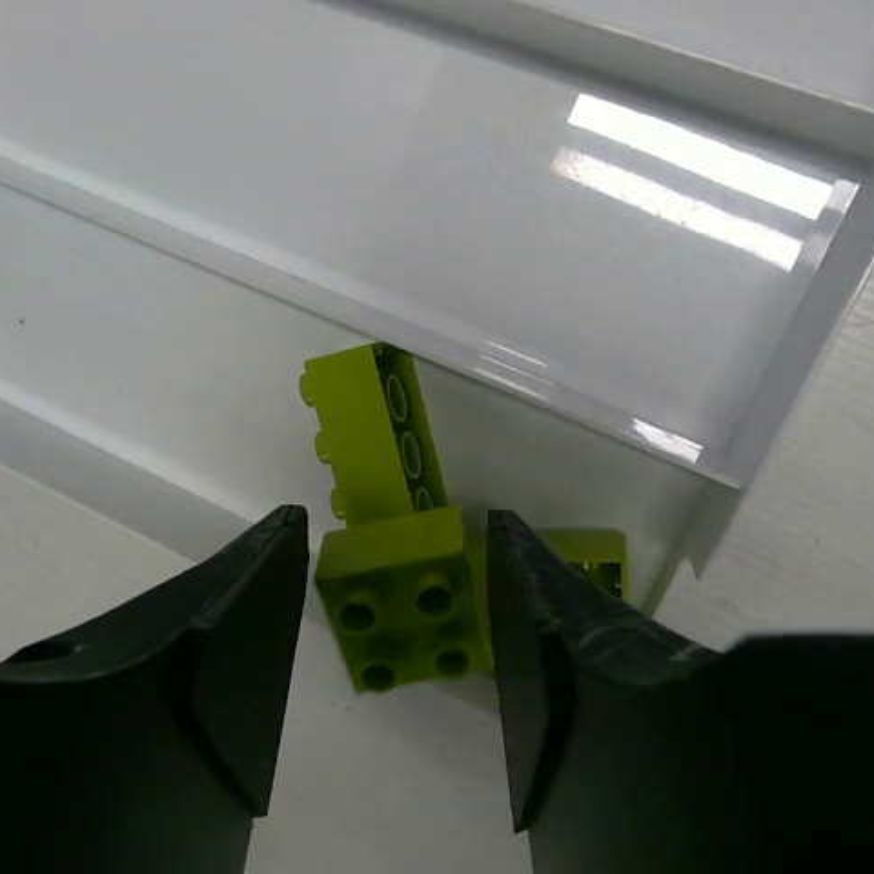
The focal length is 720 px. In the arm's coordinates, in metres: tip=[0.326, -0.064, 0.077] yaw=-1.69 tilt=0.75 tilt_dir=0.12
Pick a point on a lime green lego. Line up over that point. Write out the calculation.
Lime green lego: pixel (408, 610)
Going straight down, the gripper lands at: (442, 476)
Gap right in the picture ≈ 0.002 m
Gap up in the picture ≈ -0.021 m
Picture right, in the arm's axes = (cos(yaw), sin(yaw)) = (cos(-1.69), sin(-1.69)) = (-0.119, -0.993)
Picture up, in the arm's axes = (-sin(yaw), cos(yaw)) = (0.993, -0.119)
Move = gap right × picture right + gap up × picture up = 0.002 × (-0.119, -0.993) + (-0.021) × (0.993, -0.119) = (-0.021, 0.001) m
Target = tip + move = (0.326, -0.064) + (-0.021, 0.001) = (0.305, -0.063) m
Distance to move = √((-0.021)² + 0.001²) = 0.021 m
Lined up before moving (within 0.02 m)? 0.021 ≥ 0.02, so no
